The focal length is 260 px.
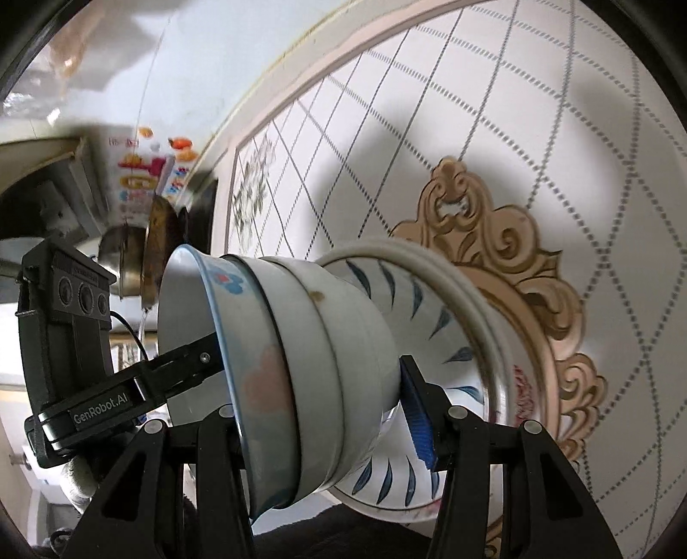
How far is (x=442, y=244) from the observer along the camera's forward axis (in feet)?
0.552

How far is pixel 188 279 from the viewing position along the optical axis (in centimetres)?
11.4

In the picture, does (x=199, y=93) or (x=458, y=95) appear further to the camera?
(x=199, y=93)

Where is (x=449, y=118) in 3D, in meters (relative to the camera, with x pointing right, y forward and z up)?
(0.081, 0.157, 0.129)

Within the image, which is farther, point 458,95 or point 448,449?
point 458,95

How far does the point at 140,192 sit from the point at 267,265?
94.8cm

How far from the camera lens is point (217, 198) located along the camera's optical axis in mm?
528

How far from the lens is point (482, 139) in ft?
0.461

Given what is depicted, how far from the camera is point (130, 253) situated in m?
0.713

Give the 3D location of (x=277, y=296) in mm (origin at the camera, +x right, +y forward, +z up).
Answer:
(-19, 78, -2)

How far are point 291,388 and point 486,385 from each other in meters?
0.089

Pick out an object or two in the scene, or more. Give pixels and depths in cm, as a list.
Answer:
- blue-leaf bowl (430, 327): 14.5 cm
- white plate (455, 275): 12.4 cm

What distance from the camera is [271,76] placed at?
0.305m

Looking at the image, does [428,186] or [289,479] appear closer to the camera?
[289,479]

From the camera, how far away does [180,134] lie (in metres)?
0.435

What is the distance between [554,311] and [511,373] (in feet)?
0.163

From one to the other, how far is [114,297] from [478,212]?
1.255 meters

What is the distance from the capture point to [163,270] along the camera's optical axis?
50.0 centimetres
